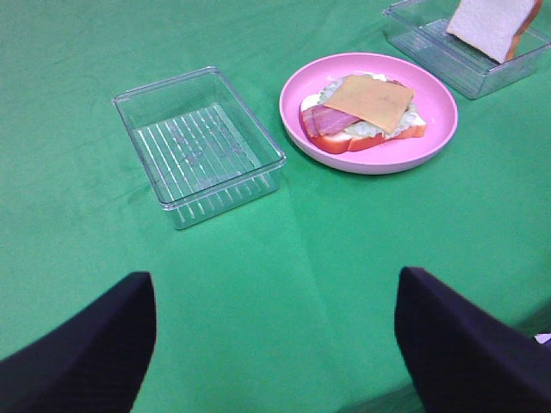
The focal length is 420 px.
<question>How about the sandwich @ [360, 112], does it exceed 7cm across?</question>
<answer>Yes.</answer>
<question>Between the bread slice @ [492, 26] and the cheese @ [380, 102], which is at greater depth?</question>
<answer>The bread slice.</answer>
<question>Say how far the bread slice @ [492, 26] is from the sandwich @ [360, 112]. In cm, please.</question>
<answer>27.0cm.</answer>
